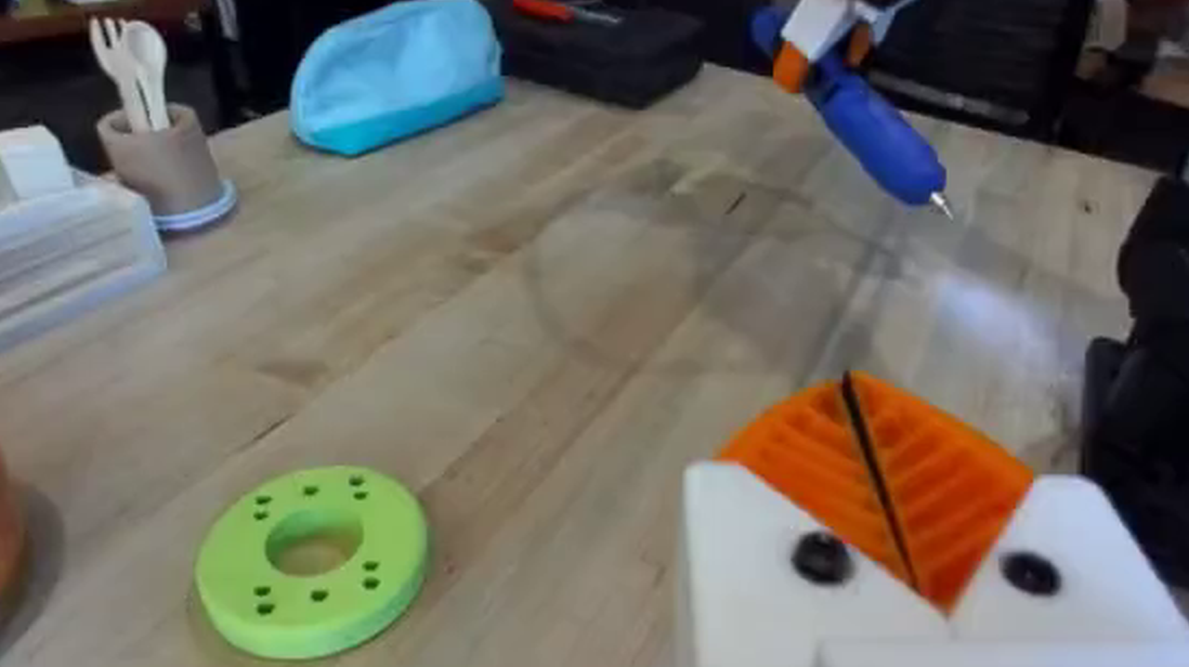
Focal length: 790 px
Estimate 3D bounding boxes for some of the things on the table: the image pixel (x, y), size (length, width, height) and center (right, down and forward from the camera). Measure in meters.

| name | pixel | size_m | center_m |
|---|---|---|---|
| green round disc | [317, 561] | [0.085, 0.083, 0.020] | [-0.113, 0.096, 0.330] |

